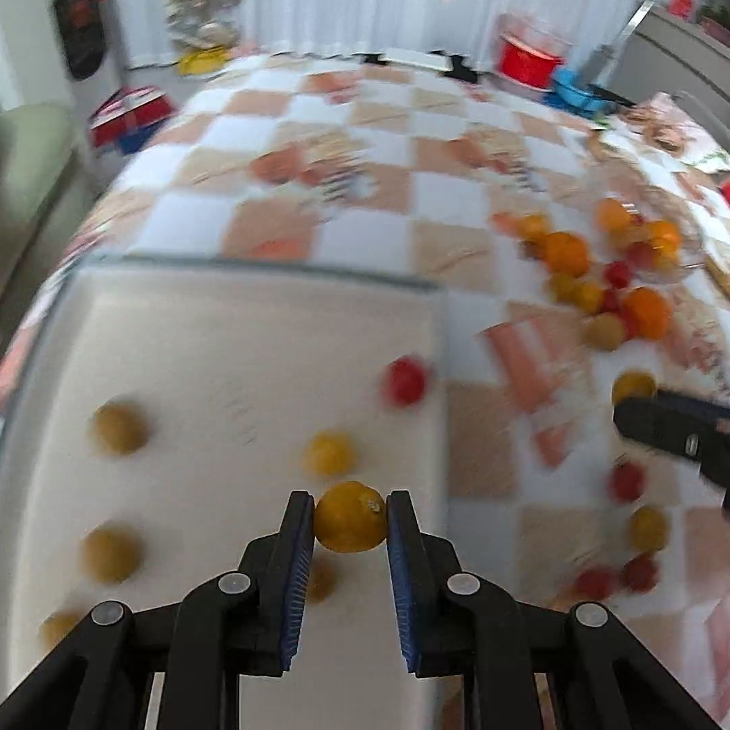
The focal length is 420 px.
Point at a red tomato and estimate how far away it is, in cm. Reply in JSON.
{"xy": [405, 377], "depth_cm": 19.8}
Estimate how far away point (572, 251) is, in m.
0.246
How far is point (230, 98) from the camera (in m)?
0.346
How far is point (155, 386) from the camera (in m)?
0.201
